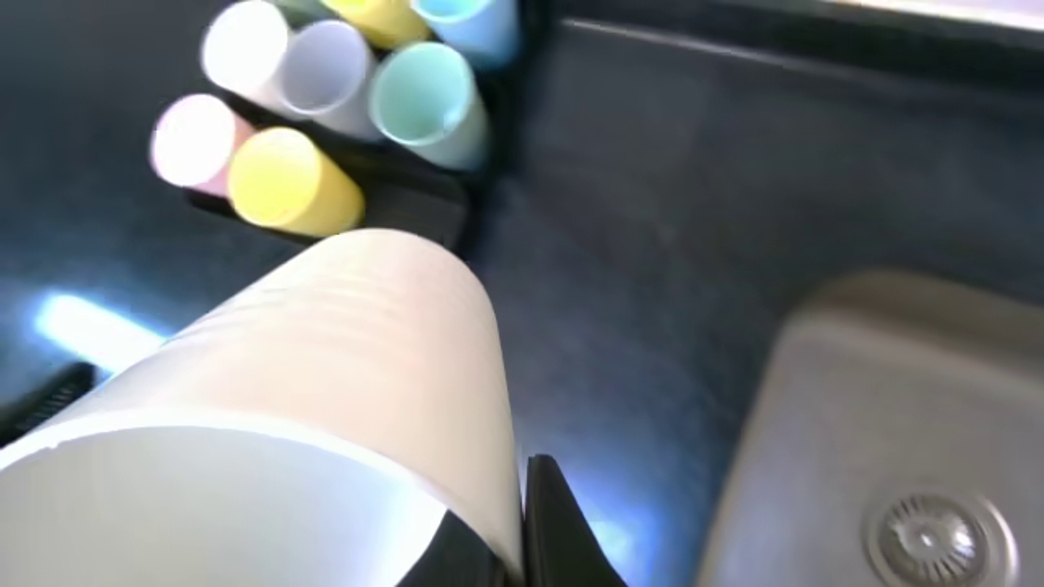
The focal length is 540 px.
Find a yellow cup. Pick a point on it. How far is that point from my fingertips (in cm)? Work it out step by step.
Where the fingertips would meet: at (520, 462), depth ≈ 9.9 cm
Yellow cup: at (296, 194), depth ≈ 38.3 cm
Forward = object depth - fingertip depth = 38.3 - 9.9 = 28.4 cm
Right of the fingertips ≈ -16.0 cm
Down from the fingertips ≈ -10.5 cm
Total distance = √(forward² + right² + down²) = √(28.4² + (-16.0)² + (-10.5)²) = 34.2 cm
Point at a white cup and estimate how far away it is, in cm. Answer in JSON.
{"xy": [328, 59], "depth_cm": 39.5}
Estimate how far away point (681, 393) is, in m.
0.377
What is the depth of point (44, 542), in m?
0.090
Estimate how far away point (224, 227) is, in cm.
49.5
